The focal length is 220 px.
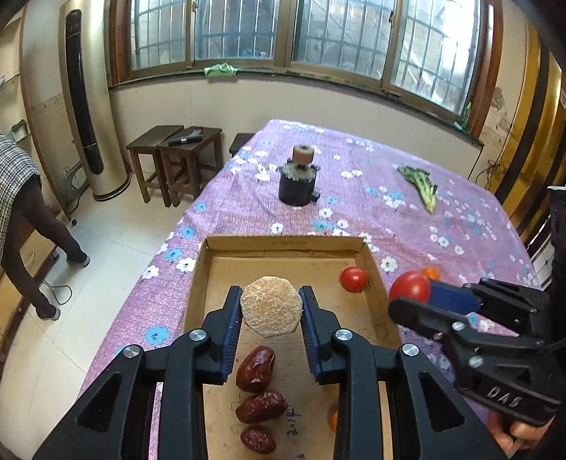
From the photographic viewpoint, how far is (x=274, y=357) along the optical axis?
184mm

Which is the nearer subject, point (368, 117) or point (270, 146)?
point (270, 146)

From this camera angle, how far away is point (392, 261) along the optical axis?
12.00 inches

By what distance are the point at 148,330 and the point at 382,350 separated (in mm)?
223

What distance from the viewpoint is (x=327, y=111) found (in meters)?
1.16

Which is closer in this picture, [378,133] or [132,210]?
[378,133]

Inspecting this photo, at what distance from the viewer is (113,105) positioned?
1.23m

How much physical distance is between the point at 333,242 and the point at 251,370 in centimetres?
18.0

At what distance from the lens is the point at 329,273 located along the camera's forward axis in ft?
0.92

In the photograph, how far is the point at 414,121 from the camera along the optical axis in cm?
105.9

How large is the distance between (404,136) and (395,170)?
855 mm

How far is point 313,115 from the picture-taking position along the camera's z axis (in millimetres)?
1192

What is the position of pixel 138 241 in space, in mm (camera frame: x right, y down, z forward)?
(-896, 67, 1190)

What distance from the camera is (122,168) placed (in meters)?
1.47

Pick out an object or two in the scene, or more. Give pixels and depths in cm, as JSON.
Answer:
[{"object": "small tomato", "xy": [354, 279], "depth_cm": 25.1}, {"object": "purple flowered cloth", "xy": [409, 214], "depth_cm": 39.7}, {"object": "round beige slice", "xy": [271, 305], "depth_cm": 10.2}, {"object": "green vegetable", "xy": [421, 187], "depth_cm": 45.4}, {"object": "cardboard tray", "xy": [281, 245], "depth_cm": 27.5}]

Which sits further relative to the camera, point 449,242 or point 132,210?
point 132,210

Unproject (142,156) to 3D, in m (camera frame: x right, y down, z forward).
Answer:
(-1.049, -0.563, 1.395)

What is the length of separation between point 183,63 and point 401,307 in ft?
5.71
